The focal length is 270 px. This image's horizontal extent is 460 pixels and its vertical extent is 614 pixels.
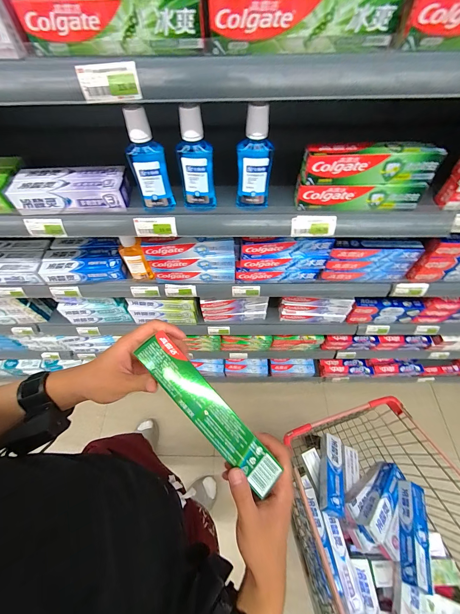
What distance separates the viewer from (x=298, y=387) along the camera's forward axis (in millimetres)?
1466

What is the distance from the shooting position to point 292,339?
1072 mm

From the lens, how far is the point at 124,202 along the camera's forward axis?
1.810 ft

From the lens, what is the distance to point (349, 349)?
1.148 metres

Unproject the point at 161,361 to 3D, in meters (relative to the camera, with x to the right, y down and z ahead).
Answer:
(-0.081, 0.065, 0.312)

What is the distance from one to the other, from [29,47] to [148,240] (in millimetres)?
366

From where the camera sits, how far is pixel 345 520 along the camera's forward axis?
2.506 feet

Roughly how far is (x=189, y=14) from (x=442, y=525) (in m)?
1.205

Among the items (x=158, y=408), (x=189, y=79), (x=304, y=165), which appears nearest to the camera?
(x=189, y=79)

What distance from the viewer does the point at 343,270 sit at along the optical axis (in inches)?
28.44

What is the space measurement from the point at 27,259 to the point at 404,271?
3.440ft

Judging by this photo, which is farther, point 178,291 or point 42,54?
point 178,291

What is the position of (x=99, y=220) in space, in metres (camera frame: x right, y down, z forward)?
(-0.283, -0.188, 0.577)

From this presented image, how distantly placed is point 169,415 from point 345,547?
3.020 ft

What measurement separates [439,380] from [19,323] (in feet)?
6.203

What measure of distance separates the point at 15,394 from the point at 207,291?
51.6cm

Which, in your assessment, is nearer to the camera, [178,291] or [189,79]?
[189,79]

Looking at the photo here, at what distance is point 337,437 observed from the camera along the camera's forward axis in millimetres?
900

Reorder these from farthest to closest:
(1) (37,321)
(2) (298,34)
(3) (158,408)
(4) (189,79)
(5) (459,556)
(3) (158,408)
(1) (37,321)
(5) (459,556)
(4) (189,79)
(2) (298,34)

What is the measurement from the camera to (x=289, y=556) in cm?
106.6

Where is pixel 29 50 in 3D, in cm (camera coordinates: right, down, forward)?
(-26.7, -34.1, 35.3)

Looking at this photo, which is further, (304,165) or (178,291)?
(178,291)

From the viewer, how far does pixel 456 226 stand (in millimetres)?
558
